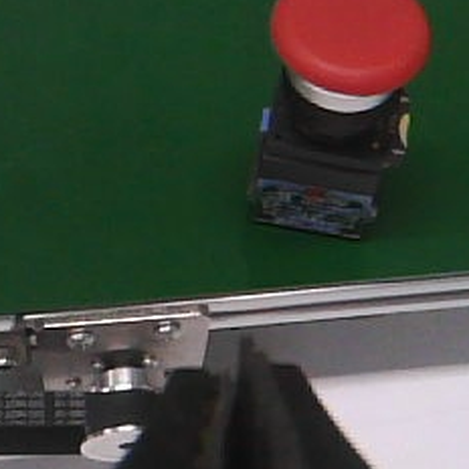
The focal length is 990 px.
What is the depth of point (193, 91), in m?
0.315
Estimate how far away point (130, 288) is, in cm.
27.9
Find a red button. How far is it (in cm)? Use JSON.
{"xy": [348, 27], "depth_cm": 22.9}
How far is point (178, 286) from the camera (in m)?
0.280
